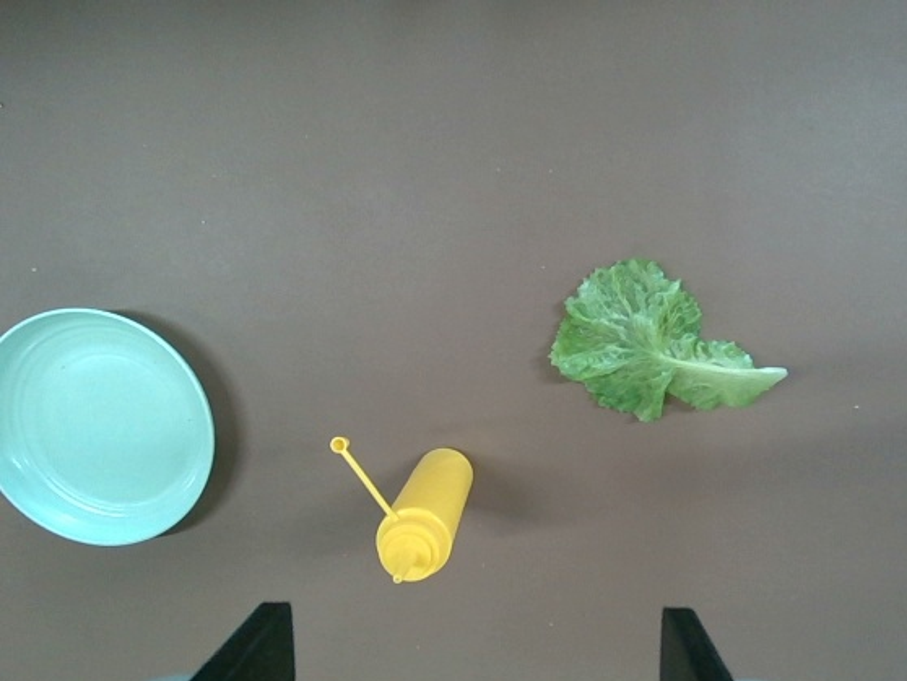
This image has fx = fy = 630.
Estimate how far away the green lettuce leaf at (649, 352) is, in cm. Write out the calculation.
True size ≈ 14.0 cm
Edges: (577, 292), (715, 407)
Size in the image = √((715 − 577)² + (407 − 292)²) = 180 px
Depth = focal length × true size / size in the image = 630 × 14.0 / 180 = 49.0 cm
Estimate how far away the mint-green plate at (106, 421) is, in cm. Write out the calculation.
True size ≈ 19.7 cm
Edges: (107, 312), (107, 545)
Size in the image = 545 − 312 = 233 px
Depth = focal length × true size / size in the image = 630 × 19.7 / 233 = 53.3 cm
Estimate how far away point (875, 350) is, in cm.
50.1
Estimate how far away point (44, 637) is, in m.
0.575
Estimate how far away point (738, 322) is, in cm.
49.9
